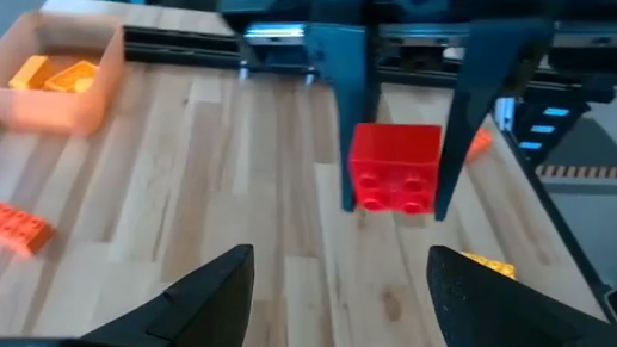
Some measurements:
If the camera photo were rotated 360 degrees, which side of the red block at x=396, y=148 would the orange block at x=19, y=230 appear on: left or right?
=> Left.
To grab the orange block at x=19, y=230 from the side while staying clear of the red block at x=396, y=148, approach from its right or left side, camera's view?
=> Left.
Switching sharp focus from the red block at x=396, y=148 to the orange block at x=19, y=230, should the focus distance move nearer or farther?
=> Farther.
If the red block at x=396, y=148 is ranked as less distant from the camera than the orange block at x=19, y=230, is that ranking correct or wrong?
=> Correct.
